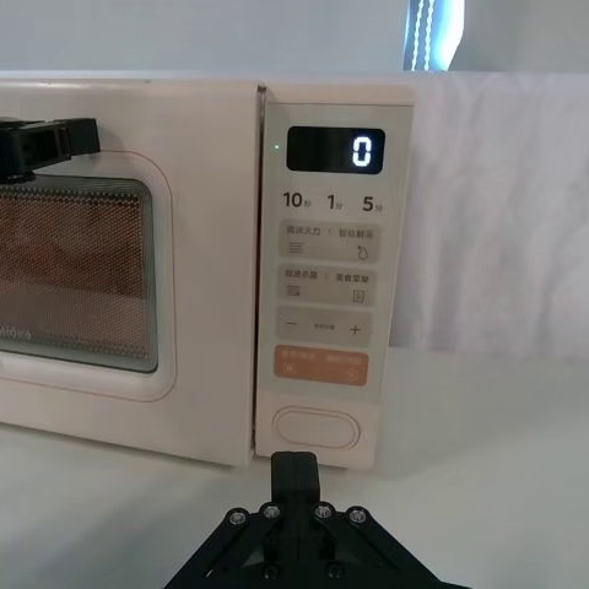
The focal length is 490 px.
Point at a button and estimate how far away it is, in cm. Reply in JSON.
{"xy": [303, 426], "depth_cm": 32.1}
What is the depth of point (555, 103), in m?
0.525
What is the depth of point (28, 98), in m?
0.284
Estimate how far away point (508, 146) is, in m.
0.547
